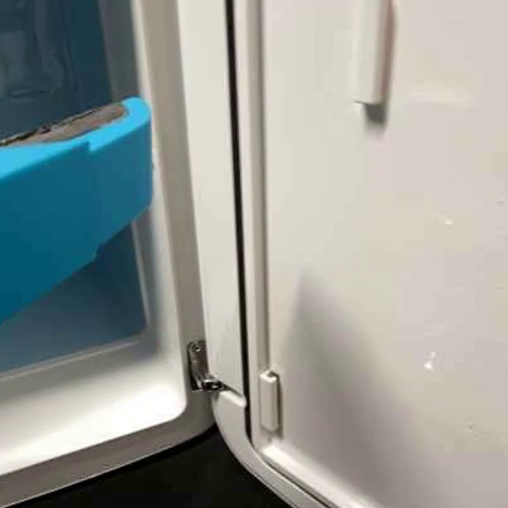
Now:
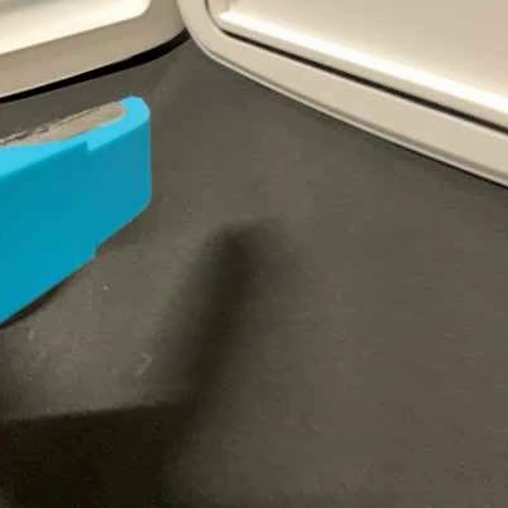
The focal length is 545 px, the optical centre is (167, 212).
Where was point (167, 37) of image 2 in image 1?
[199, 431]
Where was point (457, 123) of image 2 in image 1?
out of view
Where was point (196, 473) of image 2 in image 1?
out of view
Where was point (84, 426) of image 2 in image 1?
out of view
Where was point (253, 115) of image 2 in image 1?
out of view
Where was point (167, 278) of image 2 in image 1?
out of view
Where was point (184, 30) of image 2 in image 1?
[213, 423]
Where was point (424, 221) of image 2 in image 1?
out of view
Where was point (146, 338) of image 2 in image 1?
out of view
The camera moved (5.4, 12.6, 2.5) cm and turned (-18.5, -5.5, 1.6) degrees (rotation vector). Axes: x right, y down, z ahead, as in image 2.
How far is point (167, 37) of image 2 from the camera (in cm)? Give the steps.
Same point in image 1: (199, 431)
Lens distortion: small
Corrected for the turn = (199, 431) rotated by (18.5, 5.5, -1.6) degrees = (252, 244)
Parallax in y = 244 - 37 = 207 px
Pixels from centre = 244 - 212 = 32 px
Depth = (focal length × move down - pixels from centre × move ahead) / parallax = (545 × 12.6 - 32 × 2.5) / 207 = (6867 - 80) / 207 = 6787 / 207 = 32.8 cm
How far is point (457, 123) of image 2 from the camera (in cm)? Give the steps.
Same point in image 1: out of view, so can't triangulate
Estimated depth ≈ 20.4 cm
